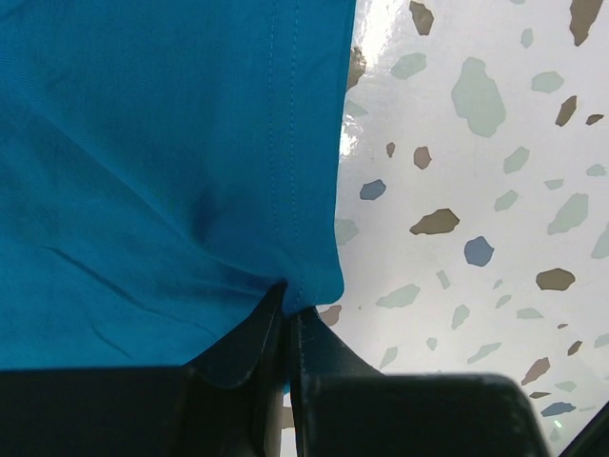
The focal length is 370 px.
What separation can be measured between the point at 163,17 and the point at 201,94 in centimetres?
2.2

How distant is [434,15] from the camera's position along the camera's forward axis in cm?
11.1

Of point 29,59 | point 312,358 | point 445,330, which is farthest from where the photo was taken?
point 445,330

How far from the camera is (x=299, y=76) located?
113 millimetres

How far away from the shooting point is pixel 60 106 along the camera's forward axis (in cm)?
11.1

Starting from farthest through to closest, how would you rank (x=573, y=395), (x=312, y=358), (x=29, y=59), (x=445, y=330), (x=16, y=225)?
(x=573, y=395) → (x=445, y=330) → (x=16, y=225) → (x=29, y=59) → (x=312, y=358)

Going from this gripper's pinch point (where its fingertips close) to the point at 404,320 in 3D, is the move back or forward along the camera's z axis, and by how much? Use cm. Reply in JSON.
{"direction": "forward", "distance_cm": 2.0}

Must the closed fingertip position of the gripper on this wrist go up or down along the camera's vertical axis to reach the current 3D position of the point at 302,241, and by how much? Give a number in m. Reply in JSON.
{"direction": "up", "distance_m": 0.021}

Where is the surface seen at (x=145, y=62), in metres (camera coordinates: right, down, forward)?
(-0.049, -0.050, 0.108)

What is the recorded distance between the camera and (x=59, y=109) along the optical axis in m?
0.112

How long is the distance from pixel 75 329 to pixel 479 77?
0.176 m

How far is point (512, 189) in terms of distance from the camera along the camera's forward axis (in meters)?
0.143

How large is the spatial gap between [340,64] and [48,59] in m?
0.085

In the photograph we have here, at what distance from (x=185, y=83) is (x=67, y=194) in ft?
0.184

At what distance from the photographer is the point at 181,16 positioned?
10.2 centimetres

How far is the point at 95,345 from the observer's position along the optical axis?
0.495ft

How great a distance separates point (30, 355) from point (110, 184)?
0.280 feet

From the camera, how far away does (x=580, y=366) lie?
0.201 m

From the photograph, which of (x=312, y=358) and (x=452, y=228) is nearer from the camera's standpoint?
(x=312, y=358)

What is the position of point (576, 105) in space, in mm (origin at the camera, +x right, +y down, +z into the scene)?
(94, -45, 130)

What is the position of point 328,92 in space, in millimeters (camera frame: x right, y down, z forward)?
(6, -44, 117)

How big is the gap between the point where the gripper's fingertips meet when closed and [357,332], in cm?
4.1

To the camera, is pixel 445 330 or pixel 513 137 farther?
pixel 445 330

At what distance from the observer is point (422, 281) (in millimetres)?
159

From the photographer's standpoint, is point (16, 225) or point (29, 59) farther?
point (16, 225)

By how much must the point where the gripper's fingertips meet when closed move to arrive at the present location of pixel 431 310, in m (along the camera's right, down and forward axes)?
(0.063, 0.011, 0.019)

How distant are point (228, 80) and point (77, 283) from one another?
94mm
